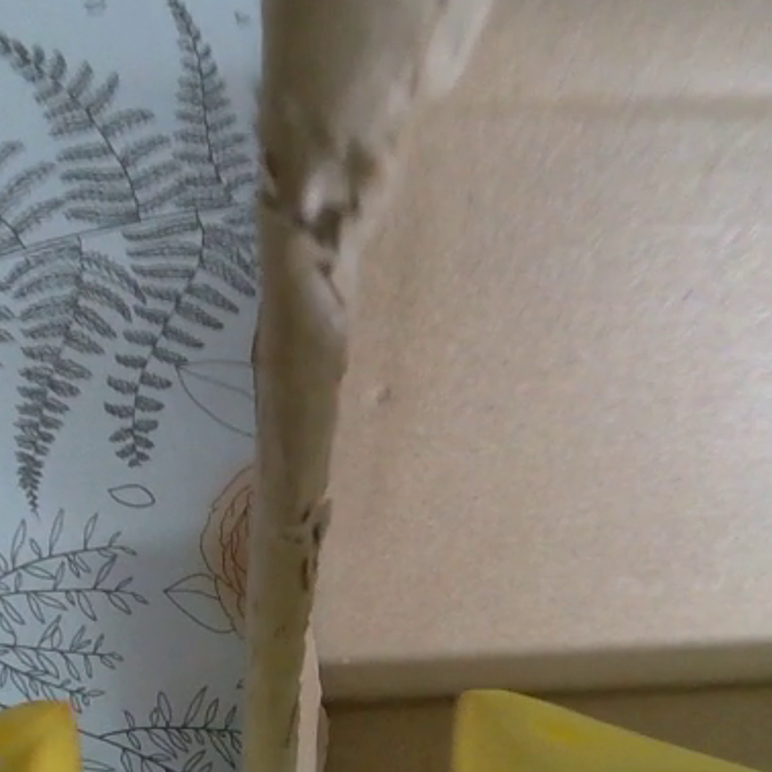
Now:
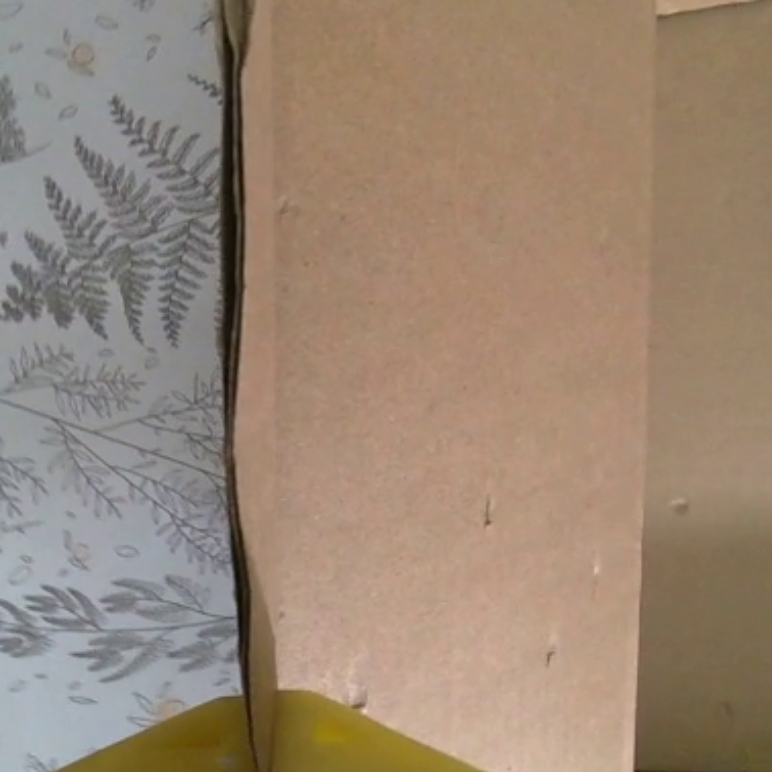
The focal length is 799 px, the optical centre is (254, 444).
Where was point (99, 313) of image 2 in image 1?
out of view
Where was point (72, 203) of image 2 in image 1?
out of view
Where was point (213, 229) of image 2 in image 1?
[8, 283]
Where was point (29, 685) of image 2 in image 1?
out of view
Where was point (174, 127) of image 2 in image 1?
out of view
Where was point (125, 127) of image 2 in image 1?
out of view
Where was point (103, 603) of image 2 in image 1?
out of view
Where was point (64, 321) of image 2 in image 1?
out of view
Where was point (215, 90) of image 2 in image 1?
[6, 45]
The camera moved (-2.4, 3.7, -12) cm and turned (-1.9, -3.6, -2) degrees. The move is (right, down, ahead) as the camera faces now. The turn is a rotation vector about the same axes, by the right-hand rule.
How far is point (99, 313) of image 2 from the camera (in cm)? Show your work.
Match in image 1: out of view, so can't triangulate
Estimated depth ≈ 28.7 cm
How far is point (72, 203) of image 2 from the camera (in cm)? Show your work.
Match in image 1: out of view, so can't triangulate
Estimated depth ≈ 28.6 cm
